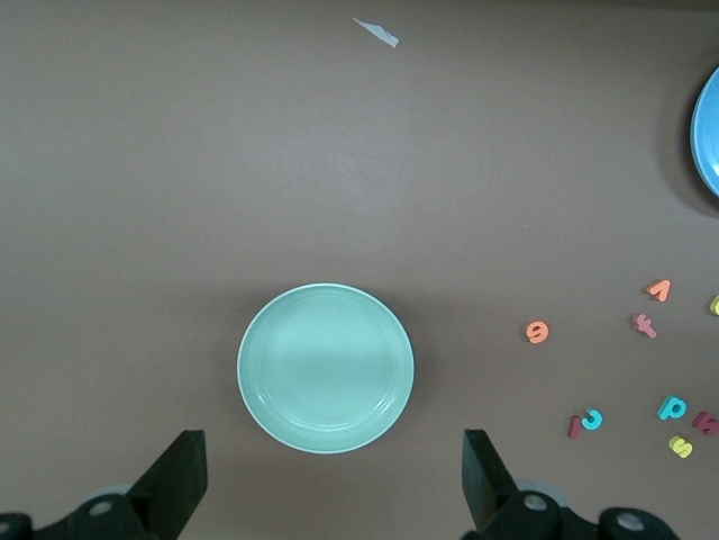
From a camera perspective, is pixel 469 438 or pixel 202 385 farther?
pixel 202 385

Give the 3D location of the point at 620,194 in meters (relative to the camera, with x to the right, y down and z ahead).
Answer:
(0.297, -0.093, 0.498)

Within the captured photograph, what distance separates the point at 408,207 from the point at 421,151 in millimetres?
64

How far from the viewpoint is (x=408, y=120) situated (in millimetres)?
482

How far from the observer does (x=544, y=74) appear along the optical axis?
479 millimetres

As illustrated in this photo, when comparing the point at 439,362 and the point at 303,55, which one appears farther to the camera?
the point at 439,362

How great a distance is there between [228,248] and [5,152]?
10.30 inches

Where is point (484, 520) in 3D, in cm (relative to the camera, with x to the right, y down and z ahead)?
(3.4, 6.8, 12.0)

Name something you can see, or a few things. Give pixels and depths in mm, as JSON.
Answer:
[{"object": "green plate", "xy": [327, 367], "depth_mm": 512}]

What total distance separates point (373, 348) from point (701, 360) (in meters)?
0.40

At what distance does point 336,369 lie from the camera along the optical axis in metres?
0.51

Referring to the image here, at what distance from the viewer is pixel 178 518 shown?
0.421 ft

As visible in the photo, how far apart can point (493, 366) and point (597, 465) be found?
188 mm

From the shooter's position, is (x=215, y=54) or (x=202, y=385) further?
(x=202, y=385)

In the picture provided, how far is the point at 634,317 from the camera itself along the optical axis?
51.7 centimetres

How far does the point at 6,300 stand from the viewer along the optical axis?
494 millimetres

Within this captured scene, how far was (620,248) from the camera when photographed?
506 millimetres

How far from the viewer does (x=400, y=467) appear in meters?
0.53
